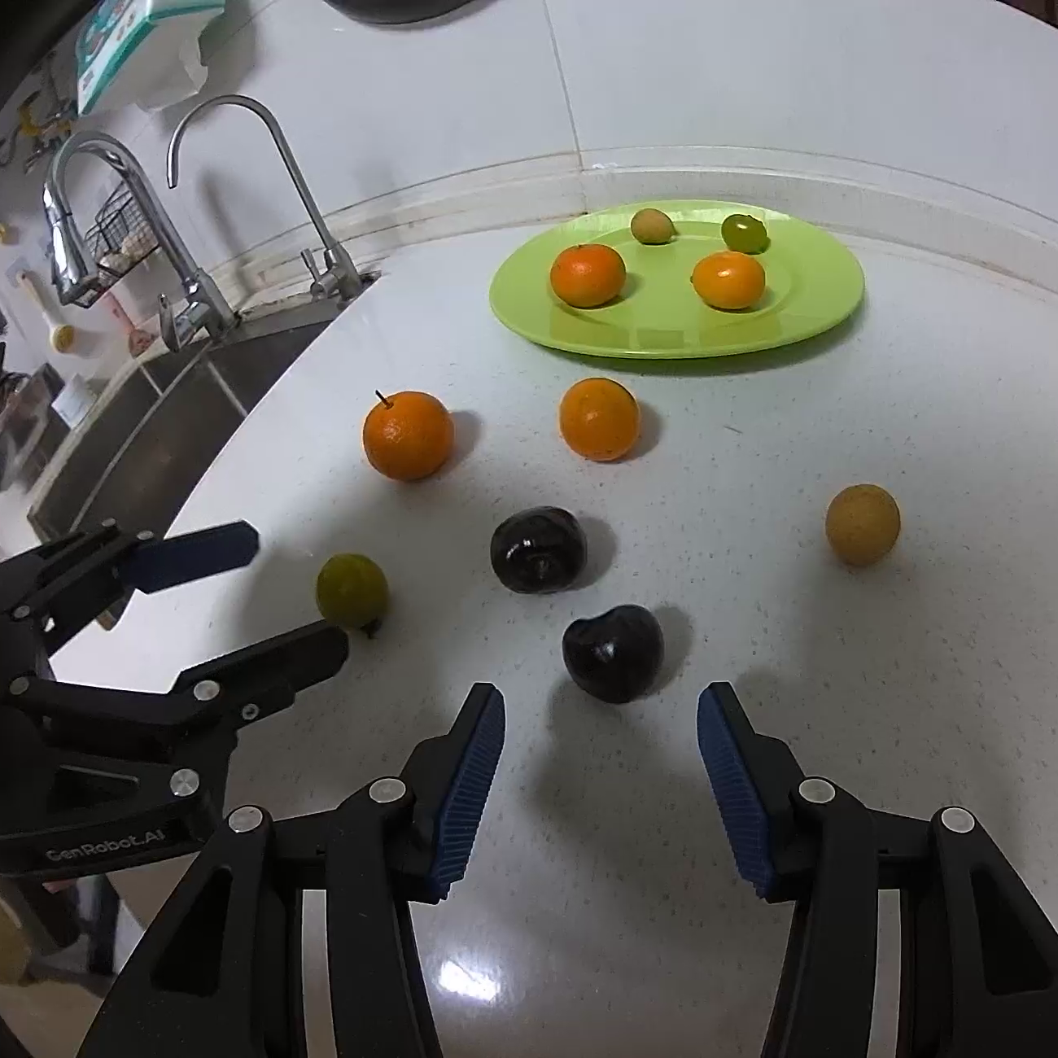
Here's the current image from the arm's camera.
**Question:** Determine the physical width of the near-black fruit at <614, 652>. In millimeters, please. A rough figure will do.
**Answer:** about 27mm

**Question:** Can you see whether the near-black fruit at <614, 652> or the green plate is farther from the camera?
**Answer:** the green plate

